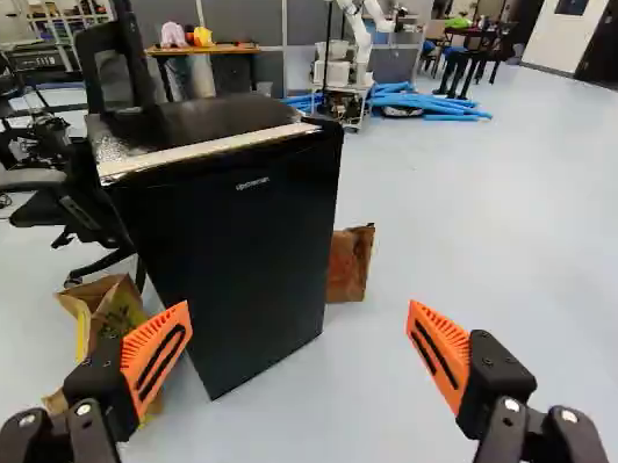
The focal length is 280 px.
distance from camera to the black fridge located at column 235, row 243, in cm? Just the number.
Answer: 57.4
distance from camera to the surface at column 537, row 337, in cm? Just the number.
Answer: 110.8
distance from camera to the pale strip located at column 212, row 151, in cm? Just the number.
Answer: 48.2
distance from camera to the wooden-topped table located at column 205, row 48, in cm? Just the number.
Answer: 252.8
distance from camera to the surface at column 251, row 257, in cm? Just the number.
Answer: 62.3
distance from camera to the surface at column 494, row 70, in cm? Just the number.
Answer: 520.4
